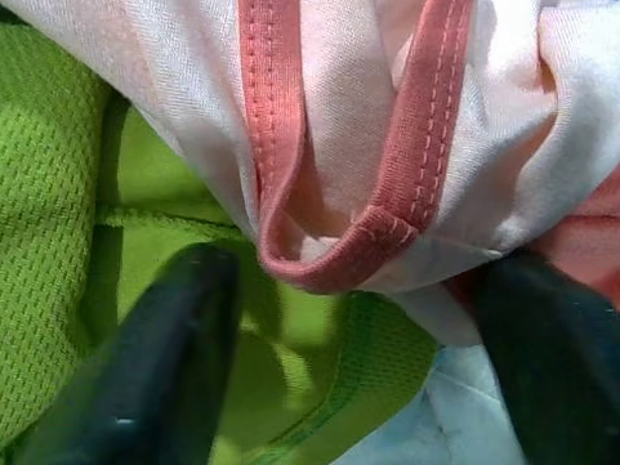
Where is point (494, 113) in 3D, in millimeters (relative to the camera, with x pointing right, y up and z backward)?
(27, 18, -77)

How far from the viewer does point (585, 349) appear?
0.065m

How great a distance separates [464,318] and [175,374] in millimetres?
57

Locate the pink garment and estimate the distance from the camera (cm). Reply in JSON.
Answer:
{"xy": [349, 150], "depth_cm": 7.4}

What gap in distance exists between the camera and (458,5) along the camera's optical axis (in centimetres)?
7.7

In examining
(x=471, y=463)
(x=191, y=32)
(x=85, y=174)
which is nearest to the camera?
(x=191, y=32)

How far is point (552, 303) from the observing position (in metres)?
0.074

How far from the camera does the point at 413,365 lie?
0.424 feet

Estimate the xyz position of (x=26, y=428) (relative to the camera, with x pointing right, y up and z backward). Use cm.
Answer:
(-5.4, -3.7, -10.0)

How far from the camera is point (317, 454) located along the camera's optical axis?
145 mm

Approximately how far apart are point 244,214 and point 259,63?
0.024 metres

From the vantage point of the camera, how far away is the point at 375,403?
13.5 centimetres

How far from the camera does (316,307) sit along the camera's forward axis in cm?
12.1

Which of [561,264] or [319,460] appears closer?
[561,264]

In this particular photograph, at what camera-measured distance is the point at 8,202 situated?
0.087m

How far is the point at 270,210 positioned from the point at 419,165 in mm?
22

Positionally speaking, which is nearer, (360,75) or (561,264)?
(360,75)

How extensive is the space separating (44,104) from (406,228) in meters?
0.062
